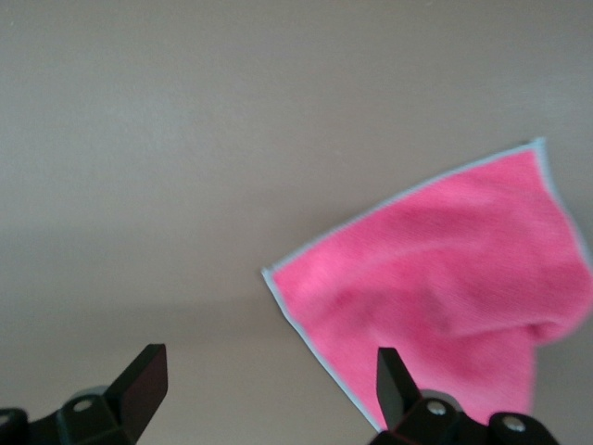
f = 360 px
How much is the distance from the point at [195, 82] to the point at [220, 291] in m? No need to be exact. roughly 0.17 m
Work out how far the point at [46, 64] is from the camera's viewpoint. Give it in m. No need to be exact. roughly 0.27 m
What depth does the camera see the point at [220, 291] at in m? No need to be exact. roughly 0.29 m
